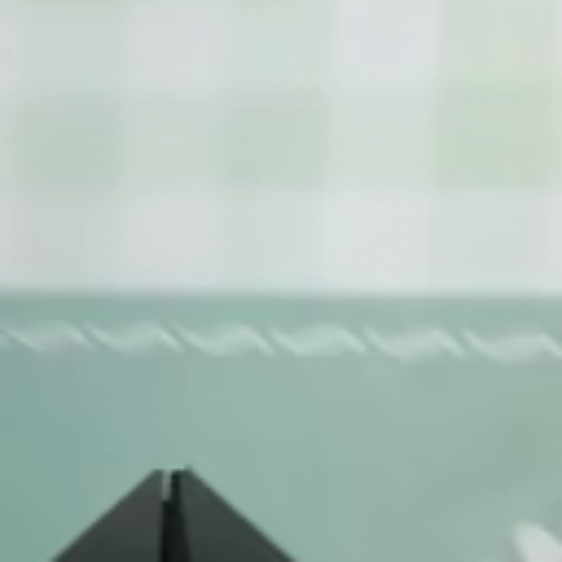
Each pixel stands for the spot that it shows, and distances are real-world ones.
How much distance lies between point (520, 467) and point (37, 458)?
0.637 ft

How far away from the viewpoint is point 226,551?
6.00 inches

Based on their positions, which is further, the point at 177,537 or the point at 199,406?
the point at 199,406

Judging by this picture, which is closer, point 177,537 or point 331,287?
point 177,537

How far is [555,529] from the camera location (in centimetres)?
39.8

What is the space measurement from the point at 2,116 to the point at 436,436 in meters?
0.221

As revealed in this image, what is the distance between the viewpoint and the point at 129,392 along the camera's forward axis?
16.19 inches

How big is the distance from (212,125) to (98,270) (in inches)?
2.99

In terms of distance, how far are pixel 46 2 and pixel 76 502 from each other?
0.686 feet

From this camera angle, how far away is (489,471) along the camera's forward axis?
1.311ft

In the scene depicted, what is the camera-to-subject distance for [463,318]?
15.77 inches

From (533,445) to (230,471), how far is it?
0.386 feet

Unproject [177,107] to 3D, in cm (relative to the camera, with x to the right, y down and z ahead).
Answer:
(-4.2, -7.1, 41.2)

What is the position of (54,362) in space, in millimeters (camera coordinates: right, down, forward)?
(-95, 34, 414)

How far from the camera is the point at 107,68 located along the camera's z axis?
0.412 m

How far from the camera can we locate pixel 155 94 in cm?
41.2

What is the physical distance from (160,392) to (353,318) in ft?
0.276

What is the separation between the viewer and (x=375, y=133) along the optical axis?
40.4 centimetres

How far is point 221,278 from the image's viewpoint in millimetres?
409

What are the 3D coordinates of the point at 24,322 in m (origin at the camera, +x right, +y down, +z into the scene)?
(-0.108, 0.018, 0.416)
